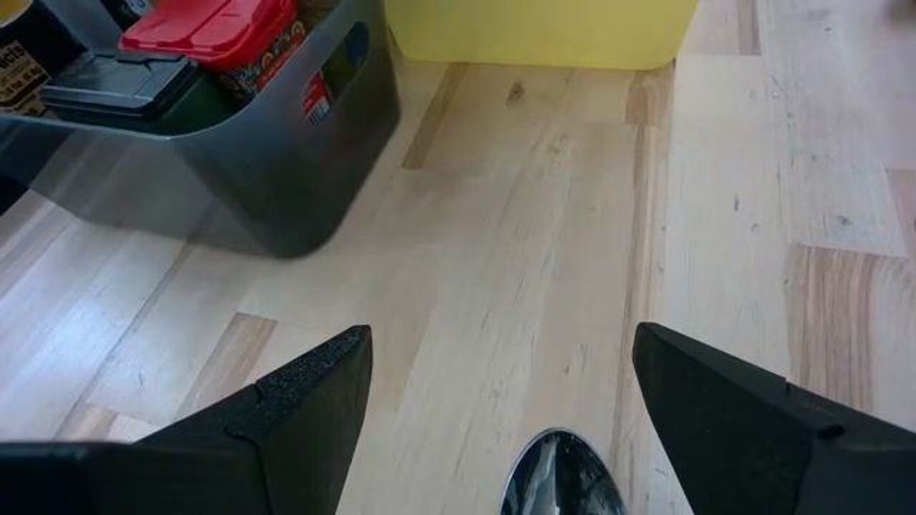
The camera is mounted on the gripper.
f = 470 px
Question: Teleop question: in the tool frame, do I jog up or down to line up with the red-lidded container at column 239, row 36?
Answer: up

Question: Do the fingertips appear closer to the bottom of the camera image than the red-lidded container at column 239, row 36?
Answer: yes

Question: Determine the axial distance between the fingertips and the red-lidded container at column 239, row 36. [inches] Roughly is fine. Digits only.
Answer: 4

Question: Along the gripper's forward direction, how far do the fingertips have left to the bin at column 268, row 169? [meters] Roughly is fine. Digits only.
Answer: 0.08

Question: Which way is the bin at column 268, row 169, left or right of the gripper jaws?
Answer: left

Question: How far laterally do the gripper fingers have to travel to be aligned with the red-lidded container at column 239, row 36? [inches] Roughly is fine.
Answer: 4 to the left

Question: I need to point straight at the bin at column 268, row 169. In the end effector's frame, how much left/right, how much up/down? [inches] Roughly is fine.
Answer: 3 to the left, 1 up

